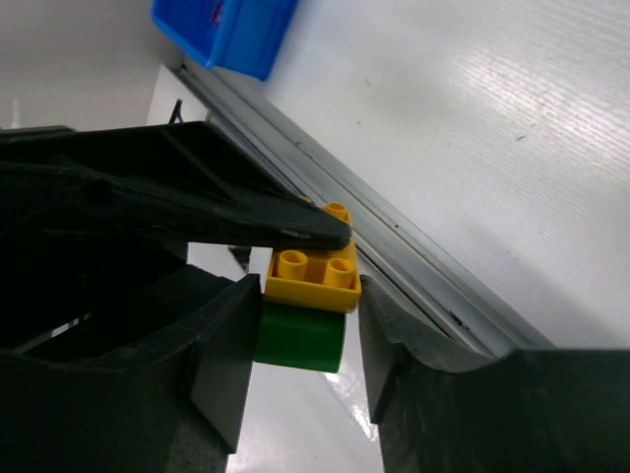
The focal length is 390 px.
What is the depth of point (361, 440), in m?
0.41
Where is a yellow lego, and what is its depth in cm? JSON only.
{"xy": [318, 280], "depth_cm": 13.5}
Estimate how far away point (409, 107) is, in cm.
35.8
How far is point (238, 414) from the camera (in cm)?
12.2
